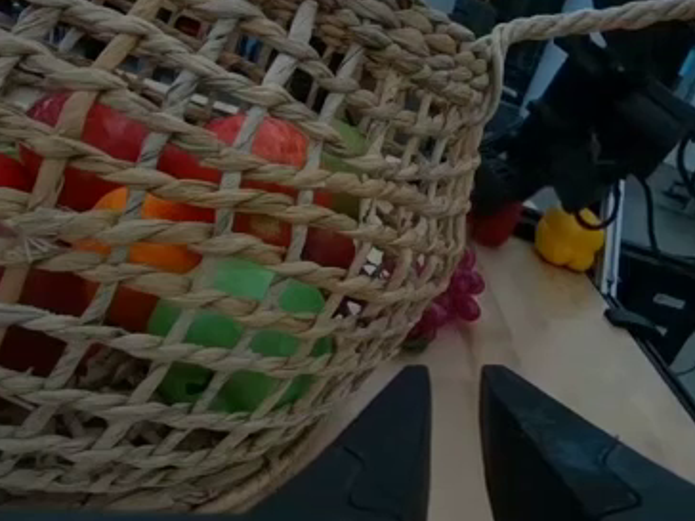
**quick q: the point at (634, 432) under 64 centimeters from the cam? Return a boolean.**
true

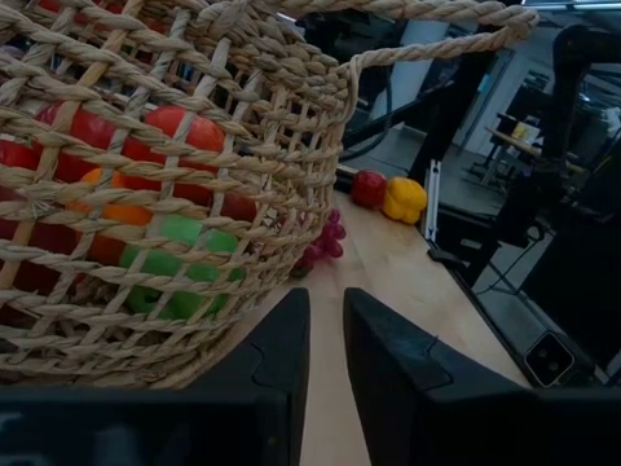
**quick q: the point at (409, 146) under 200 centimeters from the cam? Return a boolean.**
true

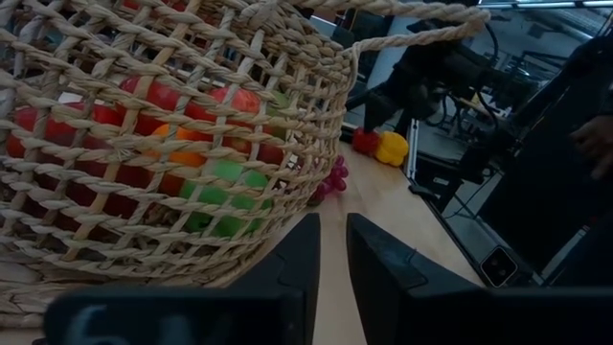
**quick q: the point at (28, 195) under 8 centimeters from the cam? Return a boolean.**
false

